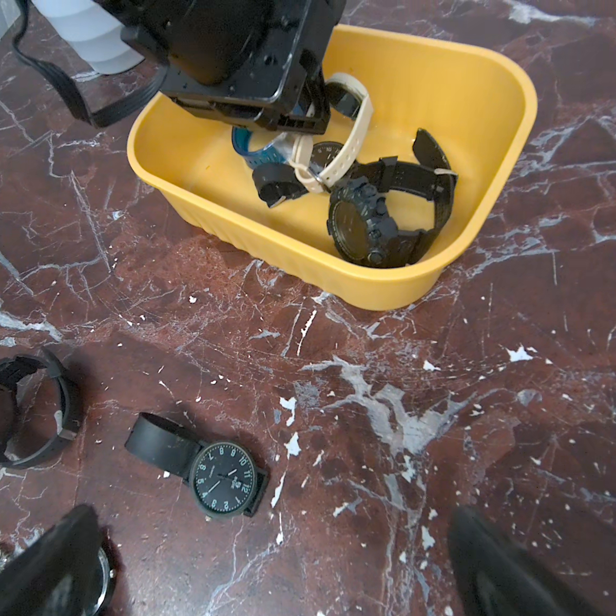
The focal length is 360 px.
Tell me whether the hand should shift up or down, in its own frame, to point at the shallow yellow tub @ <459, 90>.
up
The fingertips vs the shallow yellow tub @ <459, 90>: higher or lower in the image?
lower
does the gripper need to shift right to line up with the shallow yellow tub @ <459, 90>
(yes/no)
yes
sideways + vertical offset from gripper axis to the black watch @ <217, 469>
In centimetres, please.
3.3cm left / 8.2cm down
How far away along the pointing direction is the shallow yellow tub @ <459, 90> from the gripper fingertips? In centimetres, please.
21.2cm
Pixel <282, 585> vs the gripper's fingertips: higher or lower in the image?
lower
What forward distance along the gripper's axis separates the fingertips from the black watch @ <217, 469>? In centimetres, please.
9.1cm
